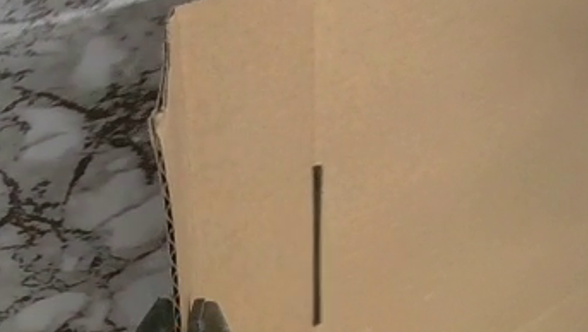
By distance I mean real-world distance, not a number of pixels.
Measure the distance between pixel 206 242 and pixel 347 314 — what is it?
0.08 m

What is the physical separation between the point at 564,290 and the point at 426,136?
14.4cm

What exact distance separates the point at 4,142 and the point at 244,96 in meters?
0.07

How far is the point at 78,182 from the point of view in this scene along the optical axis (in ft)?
0.67

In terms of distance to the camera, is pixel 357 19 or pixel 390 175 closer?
pixel 357 19

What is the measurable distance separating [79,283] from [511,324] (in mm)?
210

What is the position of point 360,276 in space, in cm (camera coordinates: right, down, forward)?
(2.3, 3.9, 26.2)

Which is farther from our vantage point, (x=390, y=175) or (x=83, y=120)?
(x=390, y=175)

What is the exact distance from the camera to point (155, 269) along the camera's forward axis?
0.738ft

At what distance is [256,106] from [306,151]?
0.091 feet

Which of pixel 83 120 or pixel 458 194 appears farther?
pixel 458 194

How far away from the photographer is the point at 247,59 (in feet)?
0.65

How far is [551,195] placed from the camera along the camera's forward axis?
33.2 centimetres

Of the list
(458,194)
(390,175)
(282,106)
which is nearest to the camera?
(282,106)

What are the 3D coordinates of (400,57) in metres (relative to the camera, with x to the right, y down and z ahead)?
(0.033, -0.034, 0.246)

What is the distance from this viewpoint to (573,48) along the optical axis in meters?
0.31

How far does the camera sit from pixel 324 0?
21.8 centimetres

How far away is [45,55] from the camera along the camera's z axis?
0.637ft

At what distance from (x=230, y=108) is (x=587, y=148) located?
20.4 centimetres

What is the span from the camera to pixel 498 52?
0.28m

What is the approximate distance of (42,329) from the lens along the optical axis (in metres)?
0.20

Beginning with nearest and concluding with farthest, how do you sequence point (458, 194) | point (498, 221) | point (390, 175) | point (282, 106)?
point (282, 106)
point (390, 175)
point (458, 194)
point (498, 221)

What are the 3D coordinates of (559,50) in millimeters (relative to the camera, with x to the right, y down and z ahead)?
(103, -45, 307)
